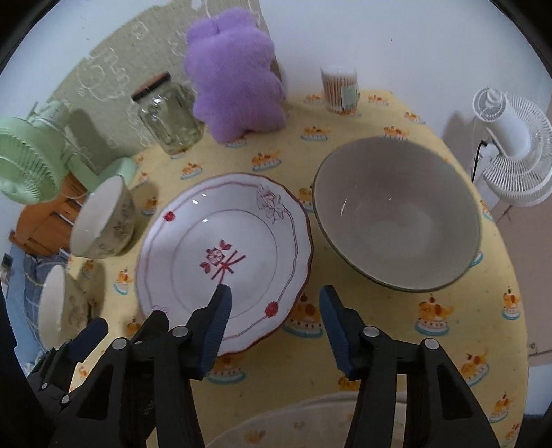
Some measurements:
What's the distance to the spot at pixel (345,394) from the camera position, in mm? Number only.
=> 95
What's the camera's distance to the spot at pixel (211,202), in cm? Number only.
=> 22.3
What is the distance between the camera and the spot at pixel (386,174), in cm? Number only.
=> 15.8
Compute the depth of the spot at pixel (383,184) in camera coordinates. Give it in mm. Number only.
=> 163
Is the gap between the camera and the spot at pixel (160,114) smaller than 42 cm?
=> yes
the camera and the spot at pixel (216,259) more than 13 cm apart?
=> yes
